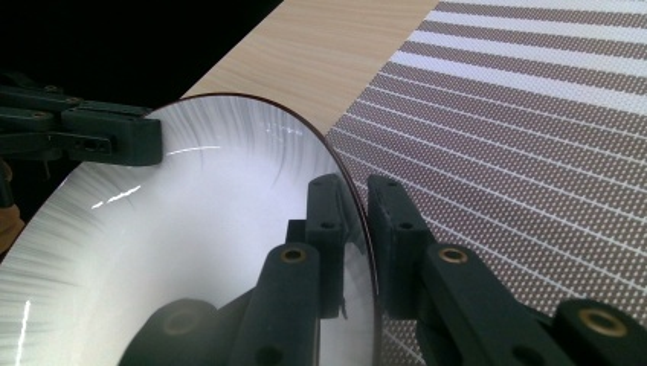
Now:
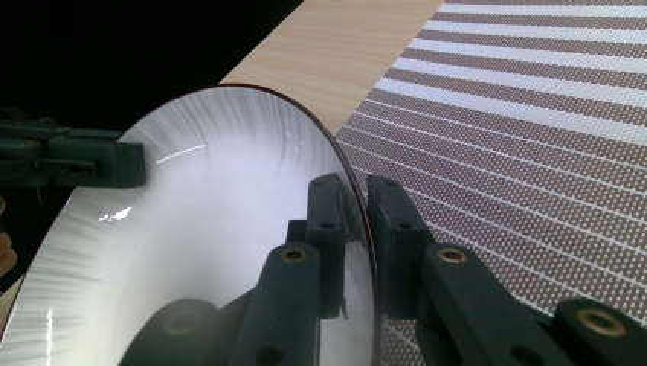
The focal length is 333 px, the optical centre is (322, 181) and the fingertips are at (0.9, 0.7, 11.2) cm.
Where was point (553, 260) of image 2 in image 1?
[549, 257]
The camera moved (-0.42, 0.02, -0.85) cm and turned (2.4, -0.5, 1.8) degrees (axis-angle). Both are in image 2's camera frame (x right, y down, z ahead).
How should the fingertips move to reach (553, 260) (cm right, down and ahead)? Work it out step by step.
In image 1: (549, 257)
Lens distortion: small
Corrected for the turn = (549, 257) rotated by (-2.4, 0.5, -1.8) degrees = (558, 265)
Disparity in x = 558 - 553 = 5 px, too small to triangulate
Depth by eye ≈ 13.3 cm
Right of the camera = (x - centre x) × depth / focal length = (553 - 322) × 13.3 / 333 = 9.2 cm
Down from the camera = (y - centre y) × depth / focal length = (260 - 181) × 13.3 / 333 = 3.2 cm
Offset = (right, down, depth) - fingertips = (9.2, 3.2, 13.3) - (0.9, 0.7, 11.2) = (8.3, 2.5, 2.1) cm
Between the fingers? no
